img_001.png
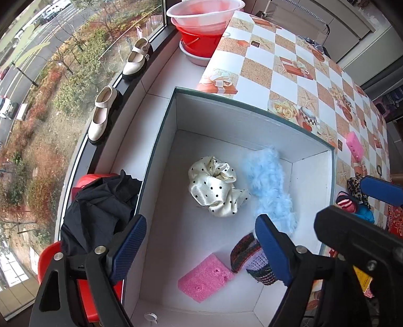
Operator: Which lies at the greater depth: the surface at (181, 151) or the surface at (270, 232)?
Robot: the surface at (181, 151)
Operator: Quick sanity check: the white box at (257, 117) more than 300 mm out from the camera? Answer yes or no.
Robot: no
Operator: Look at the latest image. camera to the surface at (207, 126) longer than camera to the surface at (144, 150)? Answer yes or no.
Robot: no
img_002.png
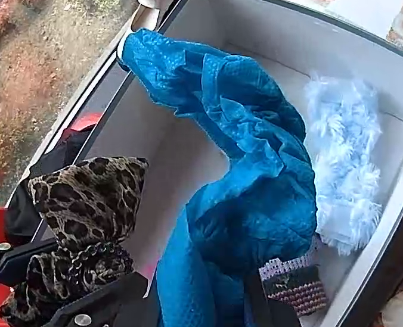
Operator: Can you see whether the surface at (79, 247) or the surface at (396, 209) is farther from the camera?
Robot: The surface at (396, 209) is deeper.
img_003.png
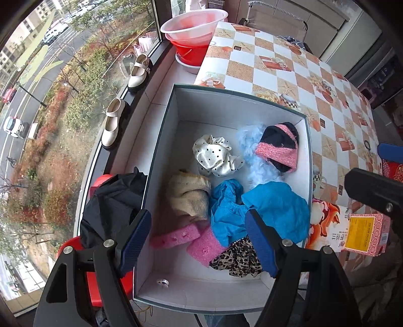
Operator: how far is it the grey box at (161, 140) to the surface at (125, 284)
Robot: approx 397 mm
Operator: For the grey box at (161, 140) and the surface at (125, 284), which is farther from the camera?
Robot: The surface at (125, 284) sits farther back.
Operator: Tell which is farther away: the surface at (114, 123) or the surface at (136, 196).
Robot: That would be the surface at (114, 123).
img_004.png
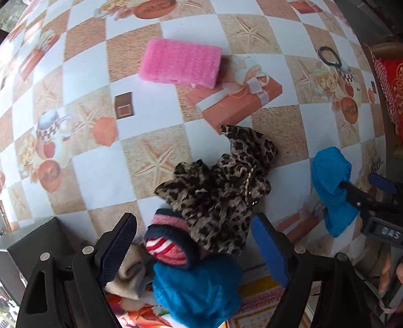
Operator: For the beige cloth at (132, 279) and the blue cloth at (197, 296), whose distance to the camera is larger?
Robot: The beige cloth lies farther out.
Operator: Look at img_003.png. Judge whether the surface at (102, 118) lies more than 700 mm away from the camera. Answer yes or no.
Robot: yes
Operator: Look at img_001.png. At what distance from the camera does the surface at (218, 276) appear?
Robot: I'd say 178 mm.
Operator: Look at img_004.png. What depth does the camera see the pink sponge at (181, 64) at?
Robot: Around 128 mm.
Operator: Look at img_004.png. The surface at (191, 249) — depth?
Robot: Approximately 126 mm.
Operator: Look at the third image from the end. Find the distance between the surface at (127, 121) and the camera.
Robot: Depth: 279 mm.
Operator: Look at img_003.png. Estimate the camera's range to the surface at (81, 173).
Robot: The depth is 1140 mm.
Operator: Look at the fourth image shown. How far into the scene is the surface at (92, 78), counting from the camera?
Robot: Maybe 139 mm.
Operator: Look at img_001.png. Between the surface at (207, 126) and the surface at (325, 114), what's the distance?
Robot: My estimate is 302 mm.
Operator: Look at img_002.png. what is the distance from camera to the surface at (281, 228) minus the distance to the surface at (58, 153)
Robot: Roughly -477 mm.
